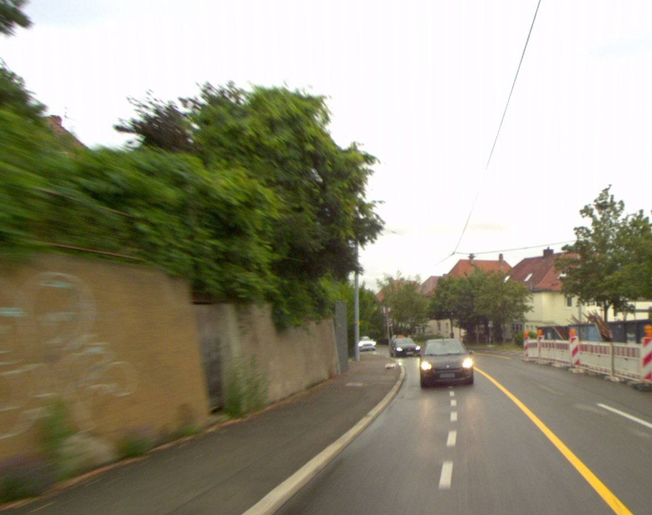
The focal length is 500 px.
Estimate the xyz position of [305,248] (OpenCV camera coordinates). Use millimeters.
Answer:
(-292, -141, 11426)

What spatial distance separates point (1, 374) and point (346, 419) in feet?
18.5

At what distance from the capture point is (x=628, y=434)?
6546mm

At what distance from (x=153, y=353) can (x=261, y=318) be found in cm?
402

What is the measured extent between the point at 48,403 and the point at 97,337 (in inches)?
41.9

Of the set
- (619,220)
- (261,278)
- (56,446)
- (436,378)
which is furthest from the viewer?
(619,220)

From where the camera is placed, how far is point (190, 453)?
7650mm

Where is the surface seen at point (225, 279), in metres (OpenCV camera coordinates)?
(-1.60, 0.45, 9.75)

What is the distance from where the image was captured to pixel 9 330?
575 cm

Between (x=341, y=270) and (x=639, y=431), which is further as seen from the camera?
(x=341, y=270)

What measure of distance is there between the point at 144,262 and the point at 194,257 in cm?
107

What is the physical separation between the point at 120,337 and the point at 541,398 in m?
8.78

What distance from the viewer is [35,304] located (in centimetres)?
611

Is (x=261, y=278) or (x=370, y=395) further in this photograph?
(x=370, y=395)

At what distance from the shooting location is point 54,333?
622 cm

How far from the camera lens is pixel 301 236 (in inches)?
449

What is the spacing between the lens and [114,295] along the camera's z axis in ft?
23.7

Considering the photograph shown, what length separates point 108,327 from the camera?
702cm

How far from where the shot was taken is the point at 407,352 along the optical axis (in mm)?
36363

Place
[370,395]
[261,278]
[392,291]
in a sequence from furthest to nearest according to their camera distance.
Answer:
1. [392,291]
2. [370,395]
3. [261,278]

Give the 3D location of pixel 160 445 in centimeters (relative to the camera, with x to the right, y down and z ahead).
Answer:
(-213, 258, 738)

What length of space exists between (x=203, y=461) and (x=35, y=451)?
6.17ft

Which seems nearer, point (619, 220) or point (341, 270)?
point (341, 270)
